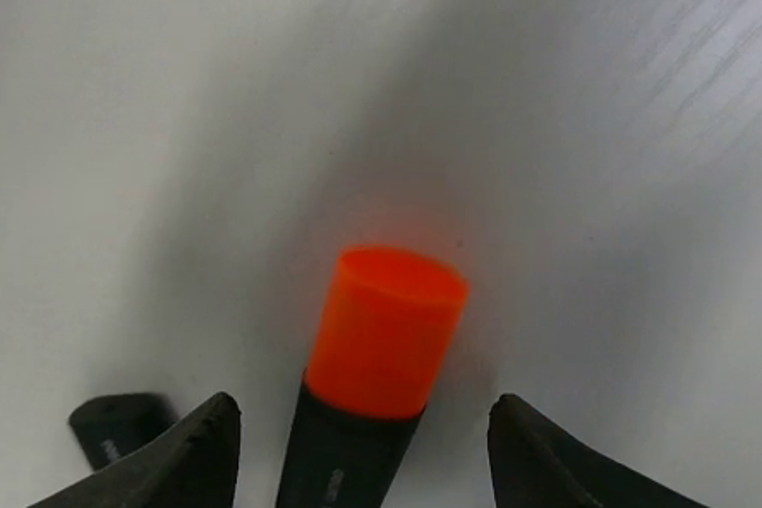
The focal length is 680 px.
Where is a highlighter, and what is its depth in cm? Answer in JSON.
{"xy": [395, 299], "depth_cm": 12.2}
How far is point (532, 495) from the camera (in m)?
0.11
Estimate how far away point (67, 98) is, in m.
0.12
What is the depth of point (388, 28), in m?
0.11
